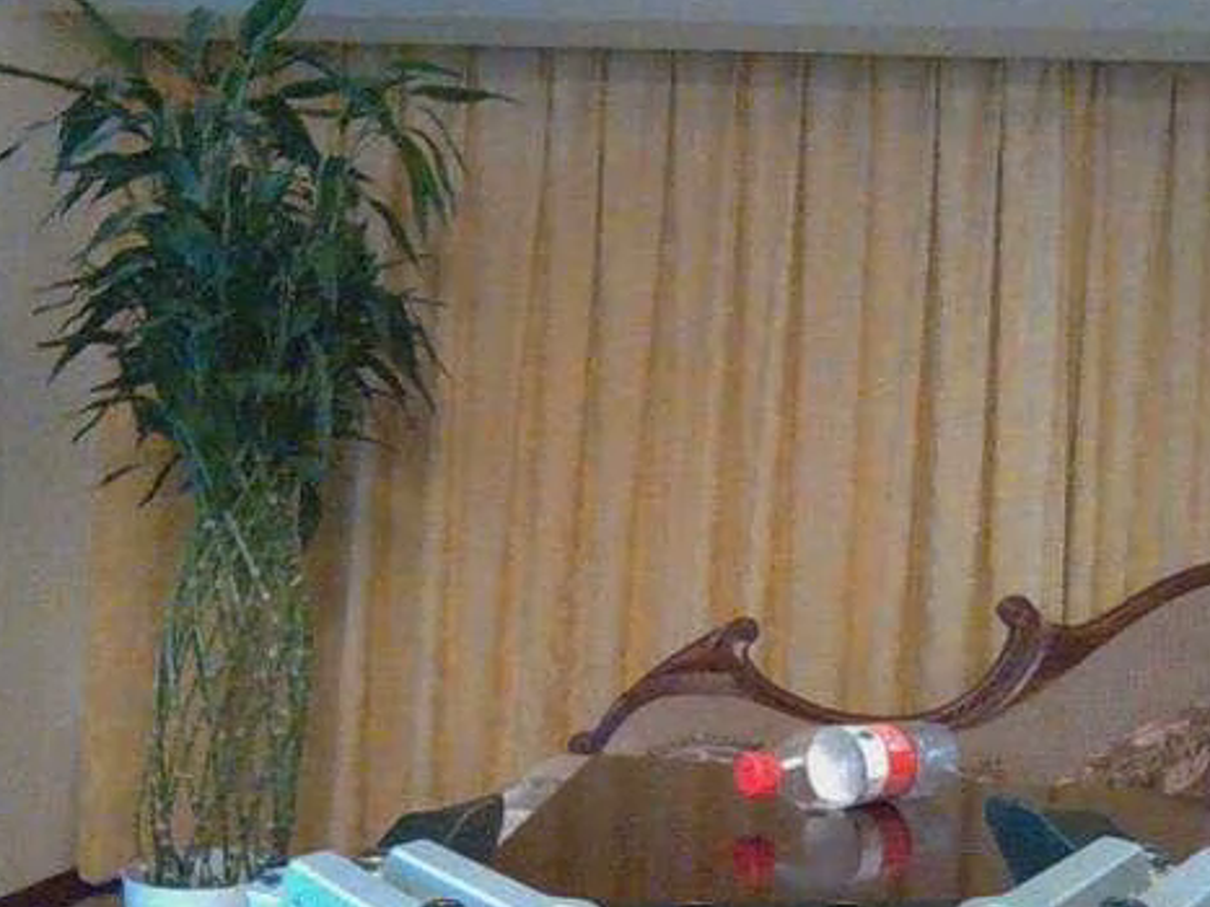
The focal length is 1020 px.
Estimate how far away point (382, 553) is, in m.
2.696
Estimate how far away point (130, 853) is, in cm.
270.4
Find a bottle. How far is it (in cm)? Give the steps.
Position in the image: (833, 765)
Edges: (844, 727), (850, 805)
Apparent size = √((850 - 844)² + (805 - 727)²) = 78 px
Actual size ≈ 5.9 cm
Depth = focal length × actual size / apparent size = 1020 × 5.9 / 78 = 77.2 cm
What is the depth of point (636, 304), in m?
2.671
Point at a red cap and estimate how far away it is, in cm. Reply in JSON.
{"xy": [757, 773], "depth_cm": 73.1}
